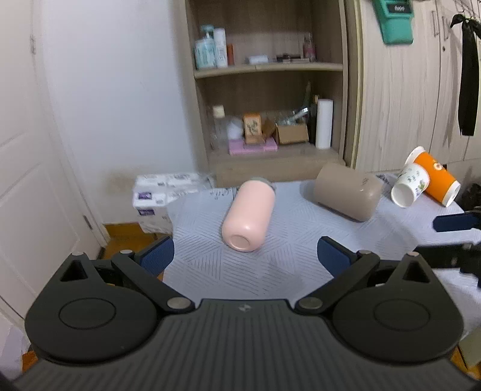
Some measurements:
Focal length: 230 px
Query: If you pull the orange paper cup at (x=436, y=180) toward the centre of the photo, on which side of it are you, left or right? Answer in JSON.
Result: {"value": "left"}
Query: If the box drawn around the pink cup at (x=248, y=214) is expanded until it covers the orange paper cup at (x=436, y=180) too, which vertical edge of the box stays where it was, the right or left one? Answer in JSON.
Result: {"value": "left"}
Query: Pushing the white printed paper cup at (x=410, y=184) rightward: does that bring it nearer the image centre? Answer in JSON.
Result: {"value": "no"}
